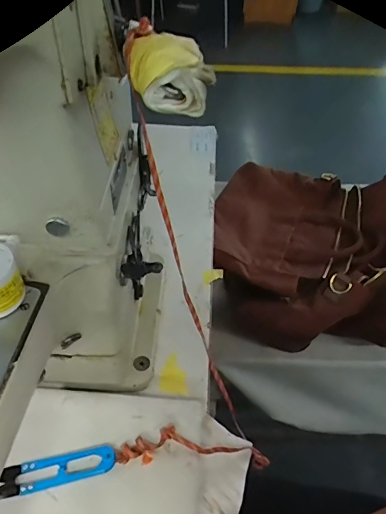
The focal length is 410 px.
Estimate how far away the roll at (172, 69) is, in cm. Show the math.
Edge pixels: (129, 74), (215, 74)
True size ≈ 4.3 cm
Size in pixels = 215 - 129 = 86 px
Depth = focal length · true size / size in pixels = 410 · 4.3 / 86 = 20.5 cm
